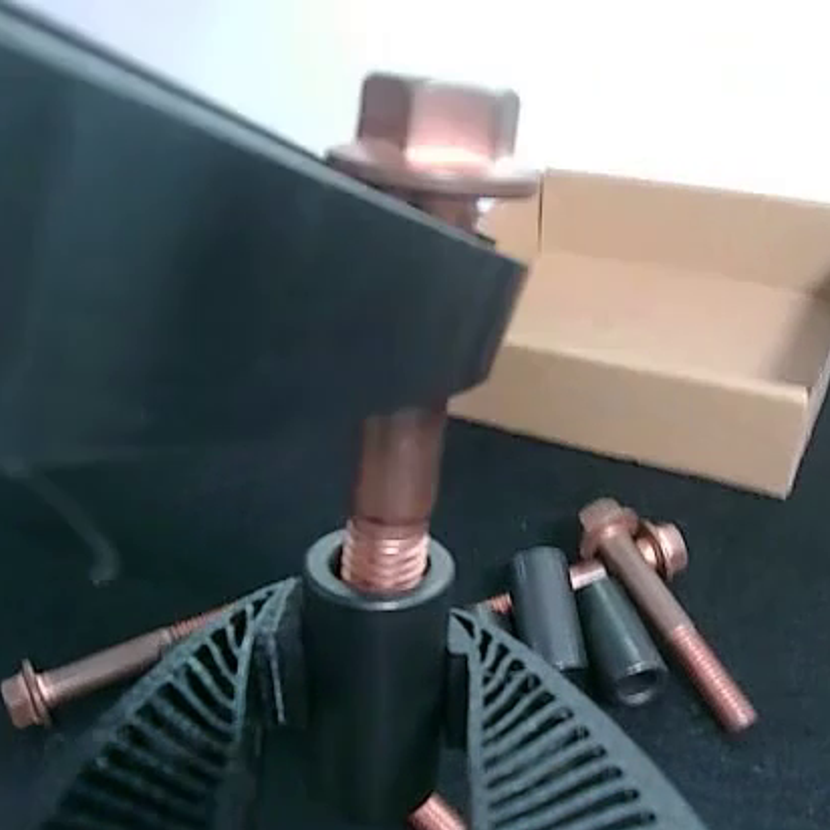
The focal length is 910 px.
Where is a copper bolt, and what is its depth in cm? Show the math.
Location: (607, 522)
Edges: (590, 503), (728, 731)
Apparent span = sqrt((728 - 590)**2 + (731 - 503)**2) = 267 px
True span ~ 7.4 cm
Distance from the camera = focal length * true span / apparent span = 910 * 7.4 / 267 = 25.2 cm
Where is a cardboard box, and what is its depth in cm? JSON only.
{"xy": [683, 313], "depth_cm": 39.2}
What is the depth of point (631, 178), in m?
0.410
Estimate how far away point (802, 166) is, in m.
0.411
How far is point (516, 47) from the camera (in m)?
0.436
